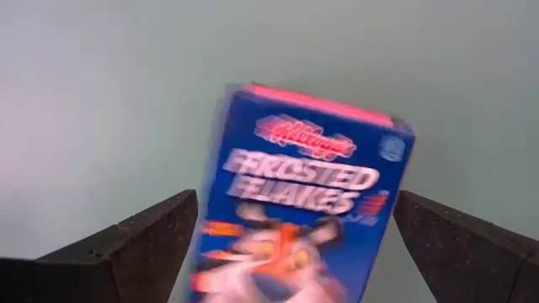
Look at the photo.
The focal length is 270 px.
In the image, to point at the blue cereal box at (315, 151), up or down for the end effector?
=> Up
